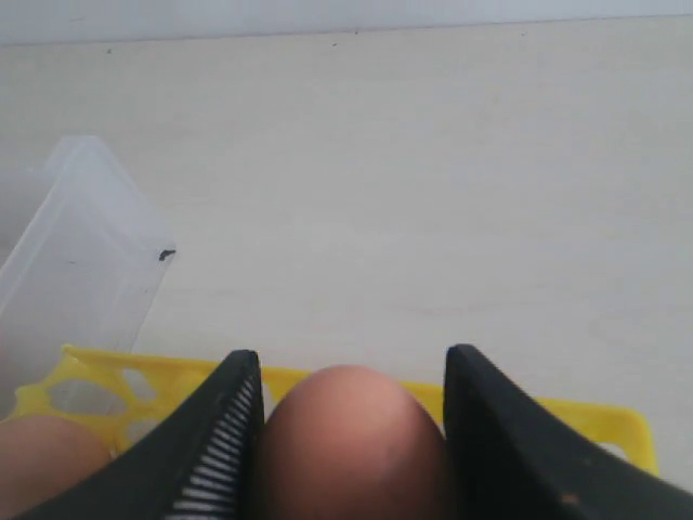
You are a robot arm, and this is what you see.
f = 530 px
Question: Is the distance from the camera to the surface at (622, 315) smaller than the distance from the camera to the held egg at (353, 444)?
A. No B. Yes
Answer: A

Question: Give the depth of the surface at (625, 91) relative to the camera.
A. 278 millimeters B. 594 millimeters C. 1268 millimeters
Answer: A

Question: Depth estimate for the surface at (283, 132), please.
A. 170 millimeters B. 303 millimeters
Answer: B

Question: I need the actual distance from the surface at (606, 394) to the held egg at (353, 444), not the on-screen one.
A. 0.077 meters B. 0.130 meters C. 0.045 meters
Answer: B

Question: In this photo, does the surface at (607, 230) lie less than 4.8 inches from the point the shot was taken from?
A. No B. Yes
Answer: A

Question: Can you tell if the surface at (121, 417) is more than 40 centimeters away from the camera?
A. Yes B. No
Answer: B

